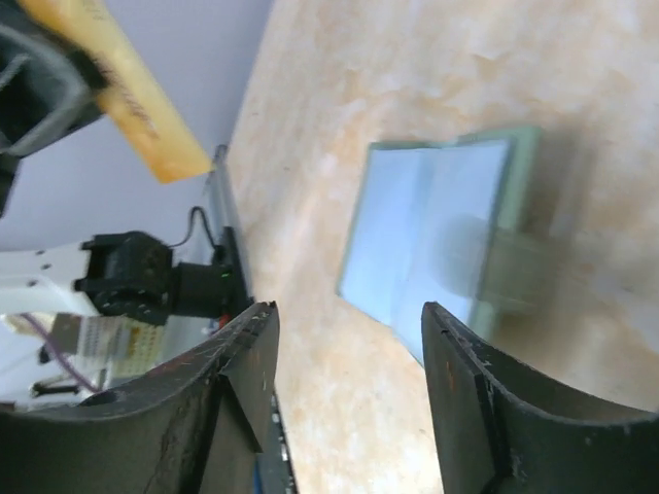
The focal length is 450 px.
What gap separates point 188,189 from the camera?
0.790 metres

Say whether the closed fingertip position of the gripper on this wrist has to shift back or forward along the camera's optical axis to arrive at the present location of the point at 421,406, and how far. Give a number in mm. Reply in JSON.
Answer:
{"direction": "forward", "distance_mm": 70}

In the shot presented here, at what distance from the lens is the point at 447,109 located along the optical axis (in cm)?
23.3

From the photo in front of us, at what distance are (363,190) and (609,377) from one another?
0.183 metres

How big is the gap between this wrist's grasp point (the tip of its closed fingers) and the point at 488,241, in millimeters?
62

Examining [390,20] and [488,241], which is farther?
[390,20]

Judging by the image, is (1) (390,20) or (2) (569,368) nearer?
(2) (569,368)

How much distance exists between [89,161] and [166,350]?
39.6 cm

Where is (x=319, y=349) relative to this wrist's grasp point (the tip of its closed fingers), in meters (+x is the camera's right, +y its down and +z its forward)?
(-0.013, 0.054, 0.180)

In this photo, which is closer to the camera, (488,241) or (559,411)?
(559,411)

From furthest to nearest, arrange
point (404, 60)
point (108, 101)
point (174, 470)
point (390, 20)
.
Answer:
point (390, 20) → point (404, 60) → point (108, 101) → point (174, 470)

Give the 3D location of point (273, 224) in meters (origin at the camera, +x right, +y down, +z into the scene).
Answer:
(-0.056, -0.023, 0.460)

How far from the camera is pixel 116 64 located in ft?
0.504

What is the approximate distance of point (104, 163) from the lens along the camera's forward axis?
28.29 inches

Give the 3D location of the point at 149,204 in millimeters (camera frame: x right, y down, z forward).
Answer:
(-307, -73, 785)

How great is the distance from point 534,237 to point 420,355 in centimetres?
7.1

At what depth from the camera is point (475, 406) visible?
0.082 meters

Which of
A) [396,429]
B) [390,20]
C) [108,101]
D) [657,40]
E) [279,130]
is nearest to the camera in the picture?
[657,40]

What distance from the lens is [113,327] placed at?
92.5 centimetres

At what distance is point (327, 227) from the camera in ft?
1.132

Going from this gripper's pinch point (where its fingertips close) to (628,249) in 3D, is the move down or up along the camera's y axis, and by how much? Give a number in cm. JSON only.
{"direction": "up", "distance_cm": 2.1}

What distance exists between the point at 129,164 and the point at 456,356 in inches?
29.13

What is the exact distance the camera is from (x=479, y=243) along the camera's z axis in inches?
6.73

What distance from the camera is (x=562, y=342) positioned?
155mm

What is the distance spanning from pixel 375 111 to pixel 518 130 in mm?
134

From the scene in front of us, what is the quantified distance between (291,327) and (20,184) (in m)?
0.567

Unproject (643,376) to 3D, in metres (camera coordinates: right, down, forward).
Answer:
(0.096, 0.040, 0.129)
